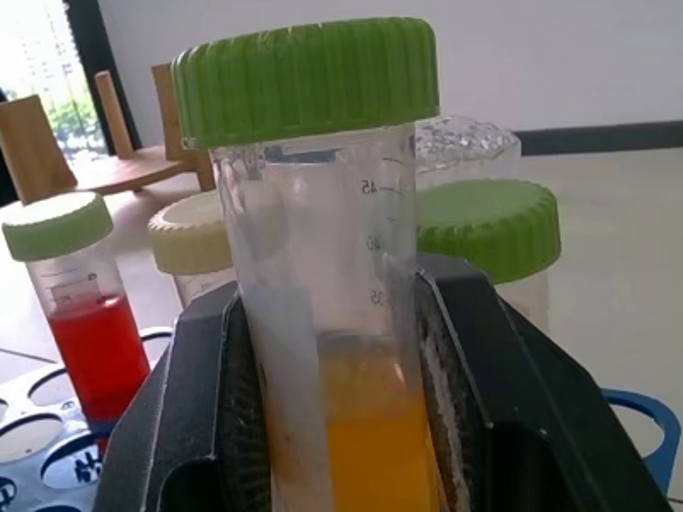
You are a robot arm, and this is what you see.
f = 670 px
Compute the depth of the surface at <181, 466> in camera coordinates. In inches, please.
2.5
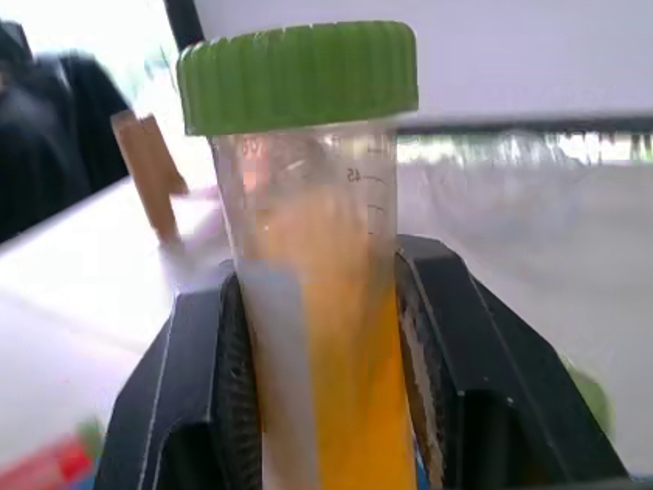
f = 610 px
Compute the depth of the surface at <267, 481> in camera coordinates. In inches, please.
3.7
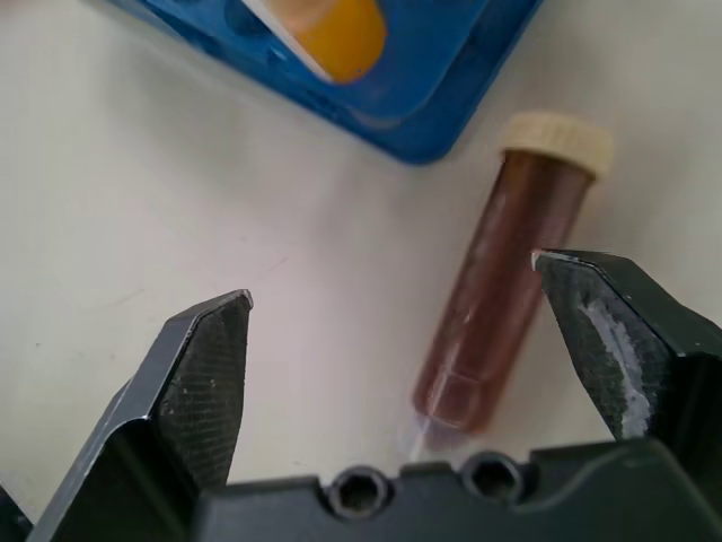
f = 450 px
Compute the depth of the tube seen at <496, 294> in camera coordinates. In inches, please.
5.5
